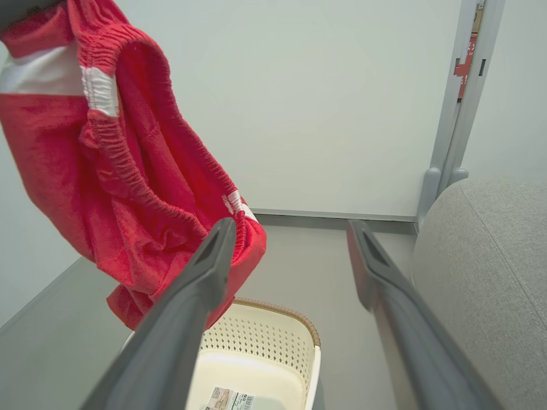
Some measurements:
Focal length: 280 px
Query: Could you figure out which of the spot at column 214, row 341 and the spot at column 52, row 181 is farther away? Return JSON.
Result: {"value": "spot at column 214, row 341"}
Query: How far away does the spot at column 293, row 341 sit from the point where this was shot in inches? Return JSON.
Result: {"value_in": 19.6}
Query: Measure the spot at column 60, row 254 to the spot at column 121, row 267, straight line. Measure in inches. Return JSON.
Result: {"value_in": 27.6}
Query: What distance is the spot at column 60, row 254 from the camera at in inches? Return JSON.
Result: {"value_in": 28.2}
Query: Find the depth of the spot at column 191, row 190. Measure in inches. Return JSON.
Result: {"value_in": 7.9}
